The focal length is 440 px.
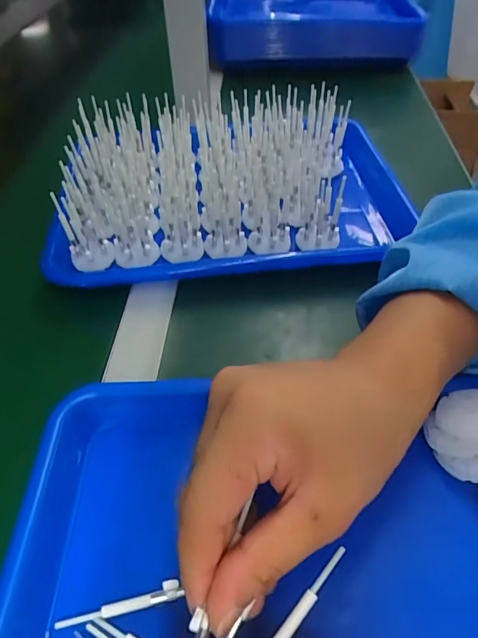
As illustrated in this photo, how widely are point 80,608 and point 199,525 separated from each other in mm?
105

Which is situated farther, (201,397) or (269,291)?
(269,291)

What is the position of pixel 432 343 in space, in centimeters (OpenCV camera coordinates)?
(10.3, 1.3, 23.6)

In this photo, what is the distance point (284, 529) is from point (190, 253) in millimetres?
267

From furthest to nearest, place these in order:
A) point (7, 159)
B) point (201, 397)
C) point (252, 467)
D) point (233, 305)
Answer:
1. point (7, 159)
2. point (233, 305)
3. point (201, 397)
4. point (252, 467)

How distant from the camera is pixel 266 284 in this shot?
1.255 ft

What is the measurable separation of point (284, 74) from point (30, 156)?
1.384 feet

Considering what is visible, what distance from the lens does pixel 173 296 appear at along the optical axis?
0.374m

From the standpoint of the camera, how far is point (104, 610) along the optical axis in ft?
0.720

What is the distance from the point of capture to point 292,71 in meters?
0.711

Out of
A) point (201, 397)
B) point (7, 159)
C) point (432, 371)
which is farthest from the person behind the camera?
point (7, 159)

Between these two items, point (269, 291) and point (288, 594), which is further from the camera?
point (269, 291)

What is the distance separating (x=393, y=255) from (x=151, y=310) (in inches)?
7.66

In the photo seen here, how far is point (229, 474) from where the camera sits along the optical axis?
16.6cm

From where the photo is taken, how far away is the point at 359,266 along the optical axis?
15.32 inches

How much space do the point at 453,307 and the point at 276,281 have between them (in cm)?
16.5

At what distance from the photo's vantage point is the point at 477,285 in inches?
9.57

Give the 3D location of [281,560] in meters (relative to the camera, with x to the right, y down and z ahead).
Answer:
(0.017, 0.096, 0.175)

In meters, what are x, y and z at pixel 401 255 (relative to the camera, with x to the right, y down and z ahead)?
(0.108, -0.042, 0.293)

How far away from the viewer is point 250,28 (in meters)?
0.635

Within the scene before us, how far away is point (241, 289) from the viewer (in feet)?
1.243

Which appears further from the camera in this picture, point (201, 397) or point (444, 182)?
point (444, 182)

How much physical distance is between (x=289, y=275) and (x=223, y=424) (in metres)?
0.232
